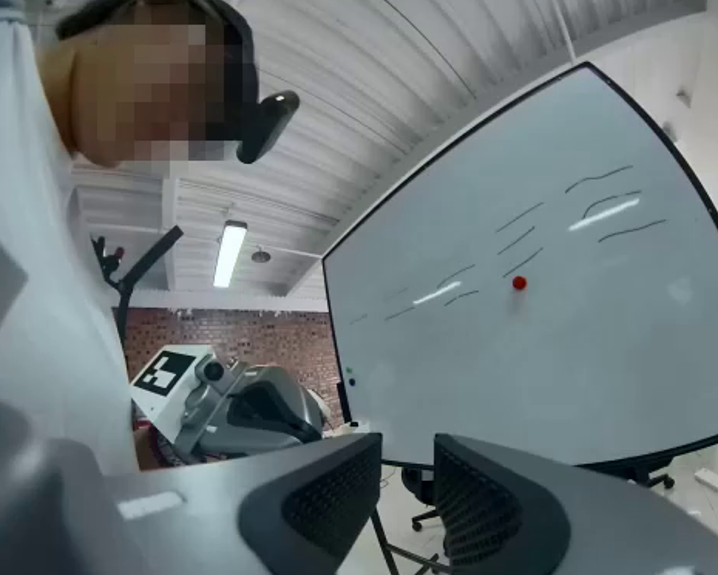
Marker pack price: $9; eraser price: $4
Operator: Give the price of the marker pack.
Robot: $9
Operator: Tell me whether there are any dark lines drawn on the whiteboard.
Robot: Yes, there are several dark lines drawn on it.
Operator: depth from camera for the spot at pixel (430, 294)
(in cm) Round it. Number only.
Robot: 62
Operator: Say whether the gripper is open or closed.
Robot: Slightly open
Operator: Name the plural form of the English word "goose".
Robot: Geese
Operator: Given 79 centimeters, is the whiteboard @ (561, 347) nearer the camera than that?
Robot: yep
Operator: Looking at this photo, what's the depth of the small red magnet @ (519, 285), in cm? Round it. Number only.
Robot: 43
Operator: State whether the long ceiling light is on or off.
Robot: It is on
